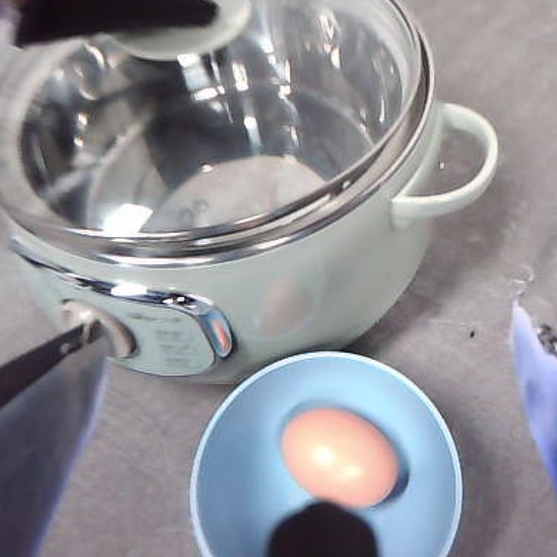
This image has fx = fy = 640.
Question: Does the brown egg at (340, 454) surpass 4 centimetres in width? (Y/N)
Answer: Y.

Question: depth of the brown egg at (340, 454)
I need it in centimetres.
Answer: Approx. 31.2 centimetres.

